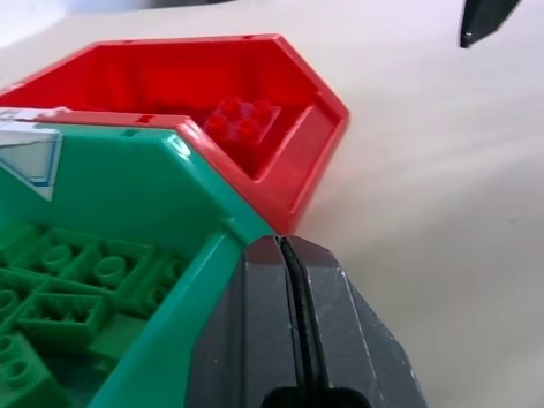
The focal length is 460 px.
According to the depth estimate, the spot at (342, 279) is 7.3 centimetres from the camera.
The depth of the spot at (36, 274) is 20.1 centimetres.
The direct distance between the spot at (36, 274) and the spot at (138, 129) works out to 8.3 centimetres.
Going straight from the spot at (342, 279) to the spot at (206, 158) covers 12.7 centimetres.
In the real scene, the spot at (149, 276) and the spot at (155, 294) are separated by 1.2 centimetres, point to point.
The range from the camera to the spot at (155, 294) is 19.2 centimetres.
